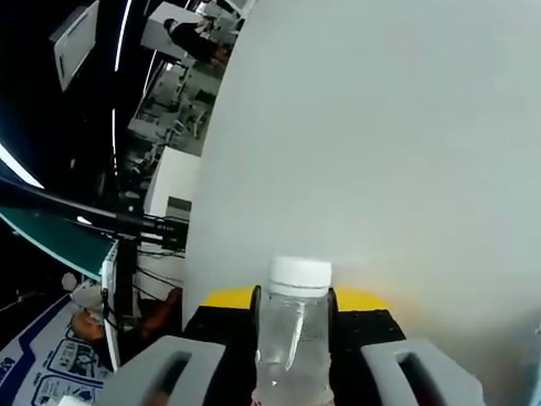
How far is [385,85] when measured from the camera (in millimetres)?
125

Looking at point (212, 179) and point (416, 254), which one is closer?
point (416, 254)

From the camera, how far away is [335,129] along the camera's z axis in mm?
159

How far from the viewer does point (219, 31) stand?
2.53 m

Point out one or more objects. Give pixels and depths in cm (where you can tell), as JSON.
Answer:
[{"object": "white table", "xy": [424, 138], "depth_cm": 9.9}, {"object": "clear bottle", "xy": [292, 342]}]

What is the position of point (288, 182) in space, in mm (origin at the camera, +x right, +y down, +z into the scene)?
(15, -17, 194)

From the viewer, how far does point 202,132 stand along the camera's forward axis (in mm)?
4040

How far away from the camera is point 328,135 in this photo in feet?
0.54

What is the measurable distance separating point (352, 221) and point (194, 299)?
0.31 metres

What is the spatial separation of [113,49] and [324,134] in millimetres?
5400

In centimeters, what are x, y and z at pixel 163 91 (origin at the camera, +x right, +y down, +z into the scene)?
(-236.5, -235.1, 424.0)

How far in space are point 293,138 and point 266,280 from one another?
0.13 m

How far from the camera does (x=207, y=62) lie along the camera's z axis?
2852mm

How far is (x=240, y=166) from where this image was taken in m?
0.29

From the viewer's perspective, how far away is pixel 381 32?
0.430 feet

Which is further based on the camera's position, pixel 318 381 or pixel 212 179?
pixel 212 179

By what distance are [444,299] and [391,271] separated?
33 millimetres
